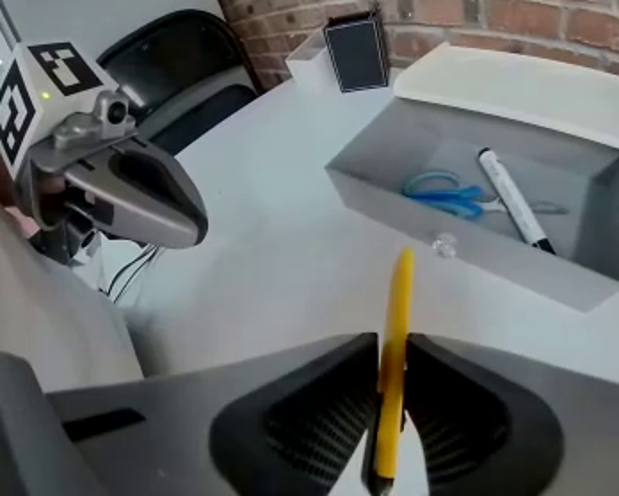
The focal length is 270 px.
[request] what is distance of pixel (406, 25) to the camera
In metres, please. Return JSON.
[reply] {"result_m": 0.350}
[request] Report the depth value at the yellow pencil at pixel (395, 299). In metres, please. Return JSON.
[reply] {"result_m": 0.122}
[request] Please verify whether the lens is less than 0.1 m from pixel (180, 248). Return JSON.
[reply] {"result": false}
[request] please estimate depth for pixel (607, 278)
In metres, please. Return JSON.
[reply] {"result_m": 0.089}
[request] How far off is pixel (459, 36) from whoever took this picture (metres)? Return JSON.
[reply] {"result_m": 0.293}
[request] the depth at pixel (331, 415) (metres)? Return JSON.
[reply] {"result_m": 0.082}
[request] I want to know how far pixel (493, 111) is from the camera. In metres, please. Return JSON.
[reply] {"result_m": 0.176}
